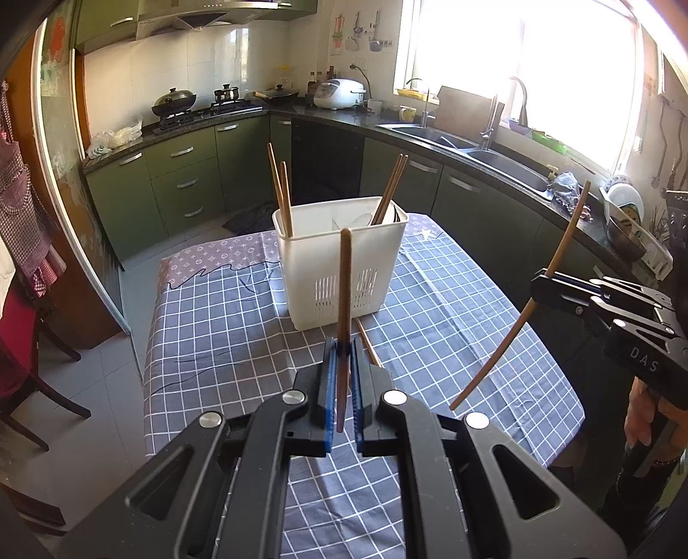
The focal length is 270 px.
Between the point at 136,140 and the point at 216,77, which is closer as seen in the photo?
the point at 136,140

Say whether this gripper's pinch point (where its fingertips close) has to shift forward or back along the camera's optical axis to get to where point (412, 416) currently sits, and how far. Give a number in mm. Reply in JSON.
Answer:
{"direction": "back", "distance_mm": 60}

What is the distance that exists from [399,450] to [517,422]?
0.323m

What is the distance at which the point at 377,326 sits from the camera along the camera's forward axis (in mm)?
371

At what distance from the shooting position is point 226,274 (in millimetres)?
429

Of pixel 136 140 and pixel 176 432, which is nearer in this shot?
pixel 176 432

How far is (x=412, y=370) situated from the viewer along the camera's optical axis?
0.323 meters

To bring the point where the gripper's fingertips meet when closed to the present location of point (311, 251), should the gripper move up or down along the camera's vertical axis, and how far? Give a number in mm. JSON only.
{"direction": "up", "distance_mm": 65}

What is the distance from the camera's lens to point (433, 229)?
572 millimetres

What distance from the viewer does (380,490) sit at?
0.694 ft

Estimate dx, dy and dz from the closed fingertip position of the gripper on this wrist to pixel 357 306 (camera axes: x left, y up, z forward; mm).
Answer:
(-21, 1, 228)

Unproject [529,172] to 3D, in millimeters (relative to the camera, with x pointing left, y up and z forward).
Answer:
(-850, 495, 900)

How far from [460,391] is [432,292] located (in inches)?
6.87

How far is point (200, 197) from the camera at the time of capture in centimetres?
154.1

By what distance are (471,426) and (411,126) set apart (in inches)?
55.60

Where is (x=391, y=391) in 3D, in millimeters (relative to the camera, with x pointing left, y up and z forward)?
(-16, -37, 82)

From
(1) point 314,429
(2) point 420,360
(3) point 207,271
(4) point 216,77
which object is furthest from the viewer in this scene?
(4) point 216,77

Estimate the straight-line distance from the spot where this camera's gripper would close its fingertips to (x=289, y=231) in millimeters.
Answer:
172

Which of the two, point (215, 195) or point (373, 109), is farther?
point (215, 195)

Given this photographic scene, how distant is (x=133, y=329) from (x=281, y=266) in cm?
135.8

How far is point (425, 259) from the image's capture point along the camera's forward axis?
491 millimetres

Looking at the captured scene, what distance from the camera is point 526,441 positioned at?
0.774 feet

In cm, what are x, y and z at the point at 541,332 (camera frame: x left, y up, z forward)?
(-76.5, -19.5, 78.8)

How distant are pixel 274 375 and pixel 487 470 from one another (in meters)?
0.294

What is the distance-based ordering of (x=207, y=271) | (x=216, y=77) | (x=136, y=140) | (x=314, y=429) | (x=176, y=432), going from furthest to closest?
(x=216, y=77)
(x=136, y=140)
(x=207, y=271)
(x=176, y=432)
(x=314, y=429)

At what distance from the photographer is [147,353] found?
310 millimetres

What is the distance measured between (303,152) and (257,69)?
112.5 centimetres
